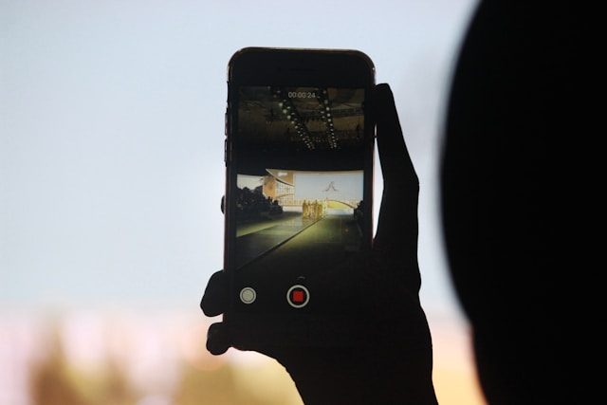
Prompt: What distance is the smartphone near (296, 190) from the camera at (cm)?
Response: 35.9cm

